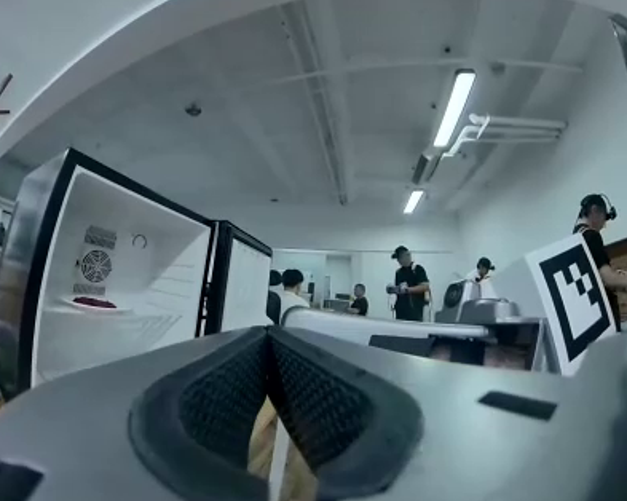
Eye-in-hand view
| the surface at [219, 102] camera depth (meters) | 2.56 |
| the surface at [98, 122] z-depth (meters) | 2.45 |
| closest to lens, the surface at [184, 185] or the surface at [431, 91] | surface at [431, 91] |
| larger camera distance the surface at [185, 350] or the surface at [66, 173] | surface at [66, 173] |
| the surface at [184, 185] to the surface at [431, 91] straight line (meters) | 4.75 |
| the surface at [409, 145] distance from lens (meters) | 3.72 |
